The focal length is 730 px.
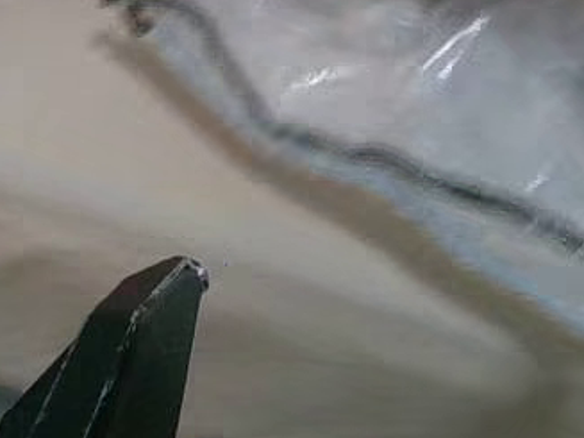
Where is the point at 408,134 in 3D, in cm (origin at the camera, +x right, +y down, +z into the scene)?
(6.0, -4.3, 36.9)

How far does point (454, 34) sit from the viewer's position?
40.1 cm

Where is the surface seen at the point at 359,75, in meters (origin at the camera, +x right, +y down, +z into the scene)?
(0.036, -0.074, 0.374)

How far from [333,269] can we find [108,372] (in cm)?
31.1

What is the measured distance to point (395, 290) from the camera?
0.391 m

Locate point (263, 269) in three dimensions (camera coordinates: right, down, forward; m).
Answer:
(-0.014, 0.026, 0.394)

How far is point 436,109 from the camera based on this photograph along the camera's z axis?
37.7cm

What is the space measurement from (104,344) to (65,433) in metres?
0.012

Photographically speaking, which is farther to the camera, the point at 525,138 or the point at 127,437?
the point at 525,138

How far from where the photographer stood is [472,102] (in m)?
0.383

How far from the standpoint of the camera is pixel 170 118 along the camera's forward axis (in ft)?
1.267

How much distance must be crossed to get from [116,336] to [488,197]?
1.014 feet

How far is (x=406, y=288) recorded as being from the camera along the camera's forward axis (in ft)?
1.280

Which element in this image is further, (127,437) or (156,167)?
(156,167)

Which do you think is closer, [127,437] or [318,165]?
[127,437]

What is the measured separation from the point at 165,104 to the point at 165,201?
1.99 inches

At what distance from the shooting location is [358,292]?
0.393 meters

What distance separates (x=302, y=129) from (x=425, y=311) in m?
0.122

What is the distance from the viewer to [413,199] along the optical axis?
0.368 metres

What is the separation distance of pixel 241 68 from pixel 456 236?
140 mm

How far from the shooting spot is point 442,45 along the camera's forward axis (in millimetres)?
397
